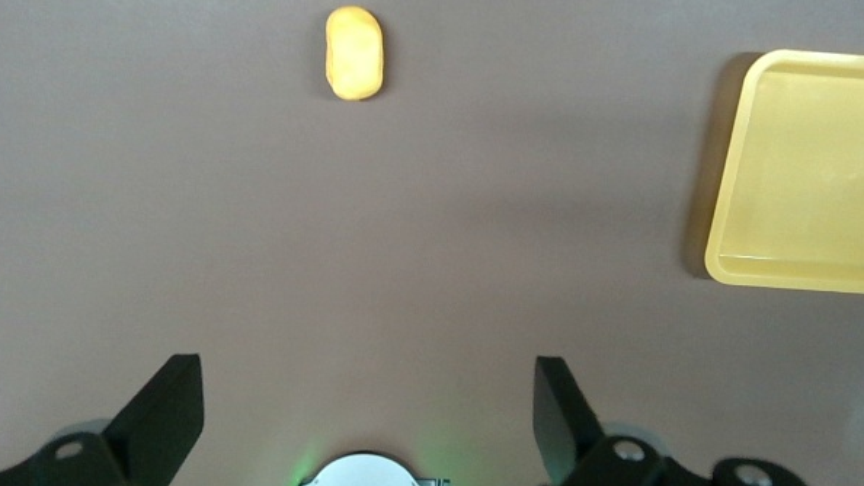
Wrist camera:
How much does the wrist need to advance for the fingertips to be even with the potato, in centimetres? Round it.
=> 40 cm
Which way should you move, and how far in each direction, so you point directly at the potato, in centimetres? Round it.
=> 4 cm to the left, 15 cm up
